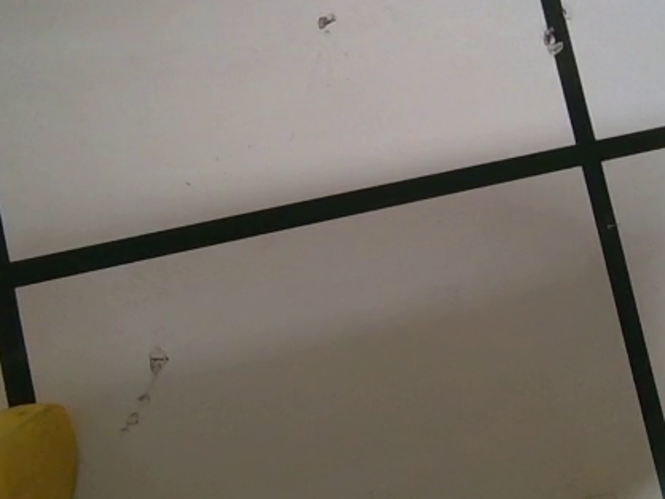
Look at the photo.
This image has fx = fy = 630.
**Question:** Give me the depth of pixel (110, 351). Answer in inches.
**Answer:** 4.0 inches.

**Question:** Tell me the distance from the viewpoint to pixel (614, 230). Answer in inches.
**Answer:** 4.3 inches.

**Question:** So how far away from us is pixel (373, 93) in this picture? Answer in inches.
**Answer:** 4.2 inches.

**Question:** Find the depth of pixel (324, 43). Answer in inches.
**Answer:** 4.2 inches.

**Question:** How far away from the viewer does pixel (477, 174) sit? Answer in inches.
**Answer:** 4.2 inches.

